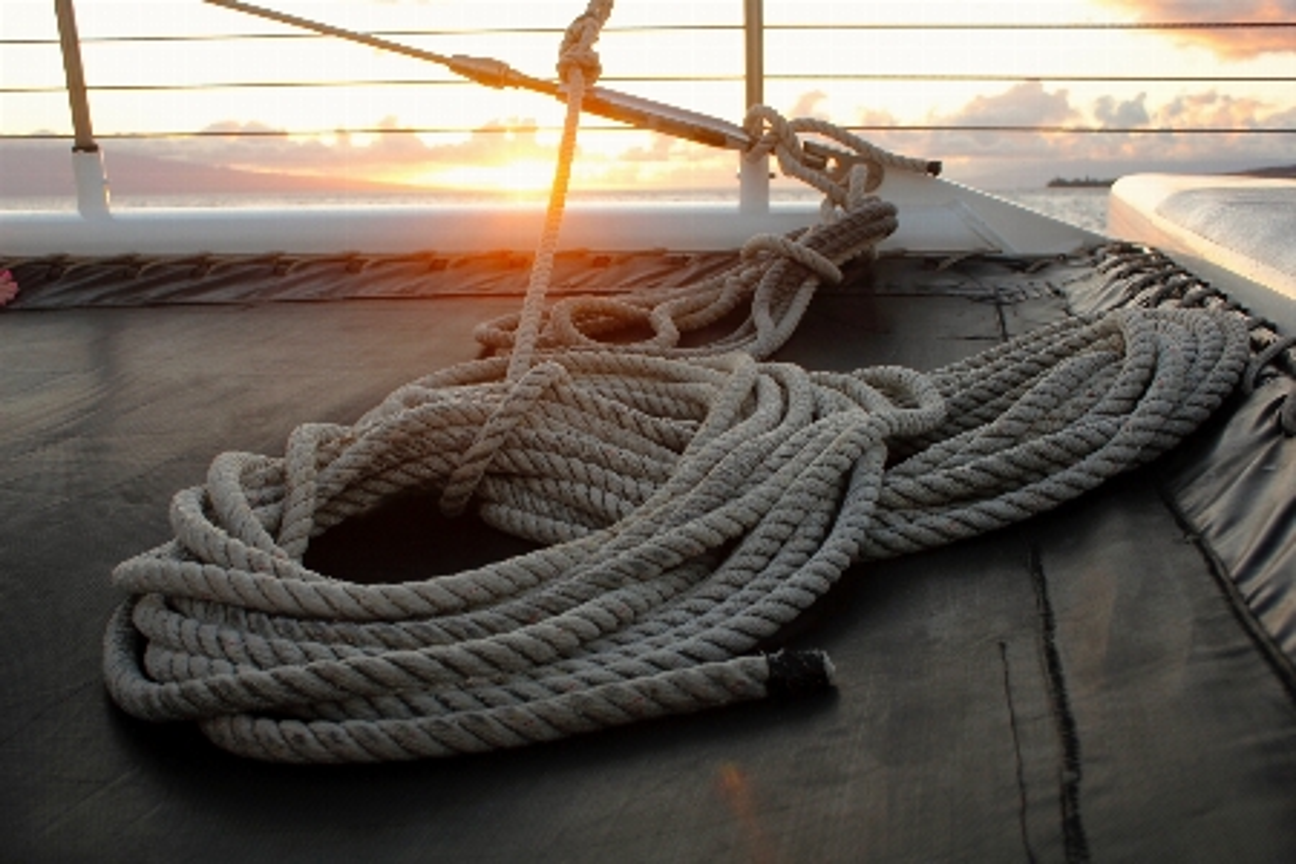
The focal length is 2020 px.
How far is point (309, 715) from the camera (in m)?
1.284
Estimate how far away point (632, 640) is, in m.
1.341
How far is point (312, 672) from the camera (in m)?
1.266
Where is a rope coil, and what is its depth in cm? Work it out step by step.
Location: (623, 528)
Edges: (105, 666), (1245, 355)
Size in pixels = sqrt((1245 - 105)**2 + (666 - 355)**2) = 1182 px
True size ~ 85.0 cm
Distance from the camera = focal length * true size / size in pixels = 2020 * 85.0 / 1182 = 145.3 cm
